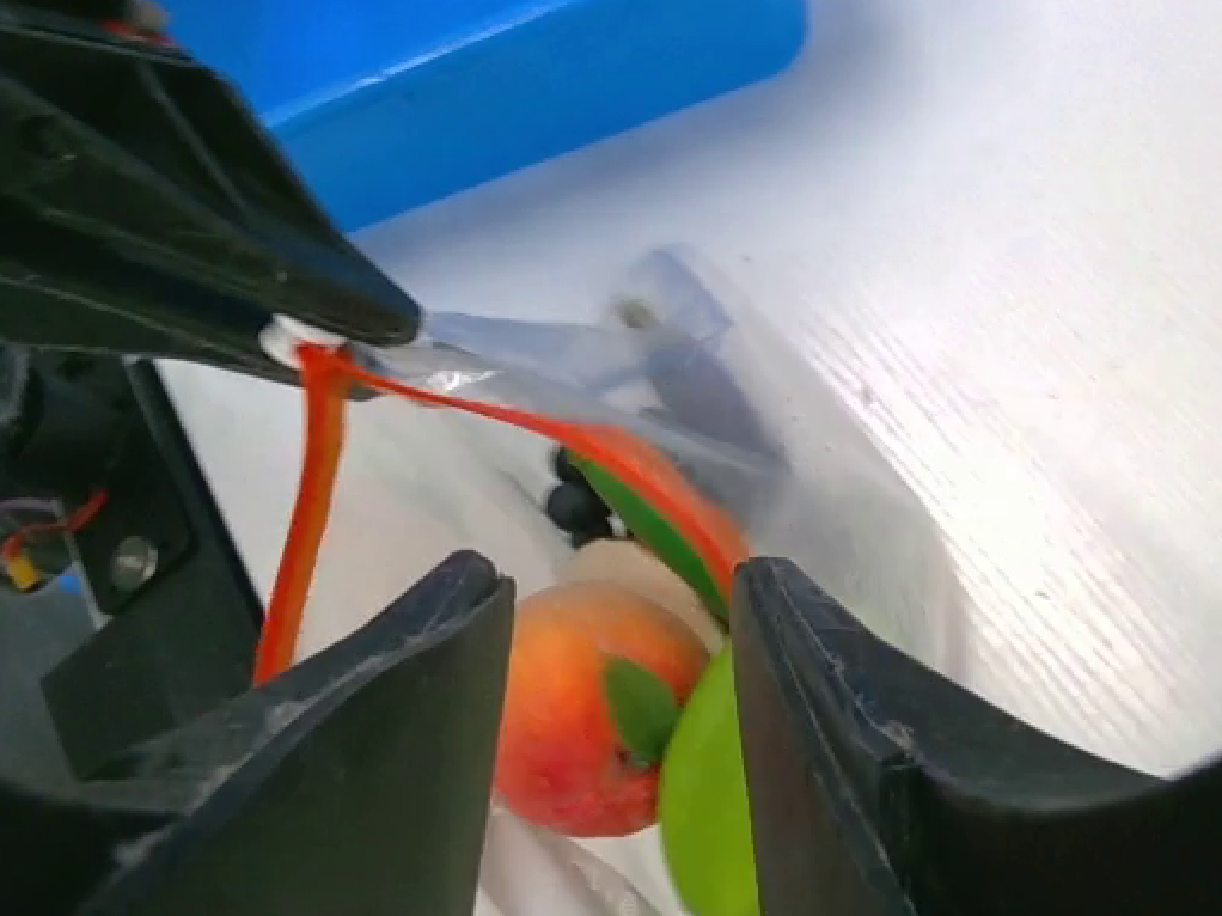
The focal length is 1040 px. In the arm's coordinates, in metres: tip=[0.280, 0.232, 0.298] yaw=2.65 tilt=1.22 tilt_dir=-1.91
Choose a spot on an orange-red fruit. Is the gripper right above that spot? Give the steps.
Orange-red fruit: pixel (577, 788)
Spot straight below the gripper: (893, 699)
Error right in the picture ≈ -0.065 m
Error up in the picture ≈ -0.033 m
Picture right, in the arm's axes = (cos(yaw), sin(yaw)) = (cos(2.65), sin(2.65)) = (-0.882, 0.472)
Picture up, in the arm's axes = (-sin(yaw), cos(yaw)) = (-0.472, -0.882)
Move = error right × picture right + error up × picture up = -0.065 × (-0.882, 0.472) + (-0.033) × (-0.472, -0.882) = (0.073, -0.002) m
New position = tip + move = (0.280, 0.232) + (0.073, -0.002) = (0.353, 0.230) m
Length of the move = √(0.073² + (-0.002)²) = 0.073 m
Lined up (within 0.02 m)? 0.073 ≥ 0.02, so no
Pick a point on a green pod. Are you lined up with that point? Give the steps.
Green pod: pixel (704, 788)
Spot straight below the gripper: (893, 699)
Error right in the picture ≈ -0.030 m
Error up in the picture ≈ -0.032 m
Picture right, in the arm's axes = (cos(yaw), sin(yaw)) = (cos(2.65), sin(2.65)) = (-0.882, 0.472)
Picture up, in the arm's axes = (-sin(yaw), cos(yaw)) = (-0.472, -0.882)
Move = error right × picture right + error up × picture up = -0.030 × (-0.882, 0.472) + (-0.032) × (-0.472, -0.882) = (0.042, 0.014) m
New position = tip + move = (0.280, 0.232) + (0.042, 0.014) = (0.322, 0.246) m
Length of the move = √(0.042² + 0.014²) = 0.044 m
Lined up (within 0.02 m)? 0.044 ≥ 0.02, so no
